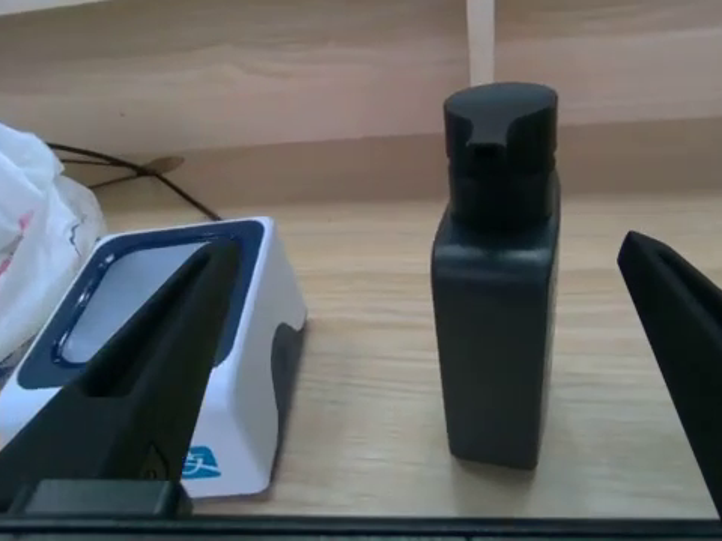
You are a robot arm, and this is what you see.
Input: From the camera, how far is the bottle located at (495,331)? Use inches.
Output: It's 5.6 inches away.
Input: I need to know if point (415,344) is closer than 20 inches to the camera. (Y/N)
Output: Y
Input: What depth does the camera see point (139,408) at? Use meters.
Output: It's roughly 0.076 meters from the lens.
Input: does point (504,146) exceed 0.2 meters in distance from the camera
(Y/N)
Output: N
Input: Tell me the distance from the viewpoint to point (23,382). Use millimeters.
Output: Its depth is about 194 millimeters.
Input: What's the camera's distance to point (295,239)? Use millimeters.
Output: About 359 millimeters from the camera.
